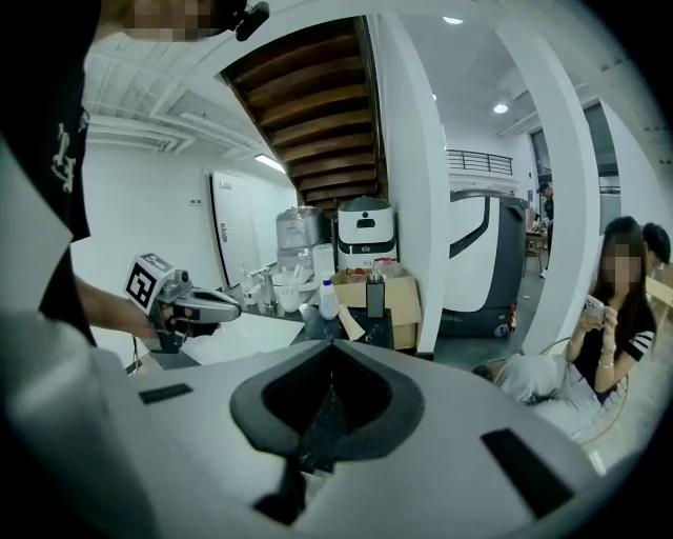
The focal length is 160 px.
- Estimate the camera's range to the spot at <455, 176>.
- 4.961 m
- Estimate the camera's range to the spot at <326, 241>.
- 1.798 m
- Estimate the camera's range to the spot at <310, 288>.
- 1.347 m
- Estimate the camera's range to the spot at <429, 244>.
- 0.691 m
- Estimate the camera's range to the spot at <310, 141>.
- 1.641 m
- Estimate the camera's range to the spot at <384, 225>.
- 1.370 m
